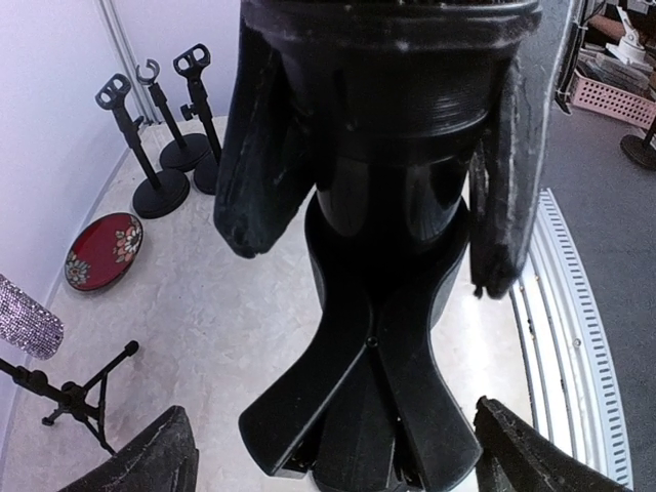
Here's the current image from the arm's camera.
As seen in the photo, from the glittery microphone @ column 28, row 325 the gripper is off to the right.
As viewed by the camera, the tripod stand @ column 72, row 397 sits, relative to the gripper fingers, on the left.
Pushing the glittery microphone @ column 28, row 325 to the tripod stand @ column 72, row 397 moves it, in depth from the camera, farther
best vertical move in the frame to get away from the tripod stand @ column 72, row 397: up
